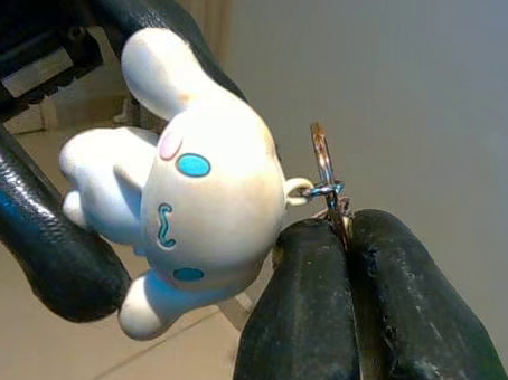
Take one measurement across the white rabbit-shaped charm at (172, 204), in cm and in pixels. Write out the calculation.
Real size ≈ 4.9 cm
Edge pixels: (98, 129), (250, 283)
Size in the image = √((250 - 98)² + (283 - 129)²) = 216 px
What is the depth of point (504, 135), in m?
0.464
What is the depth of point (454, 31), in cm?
47.3
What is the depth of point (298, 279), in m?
0.070
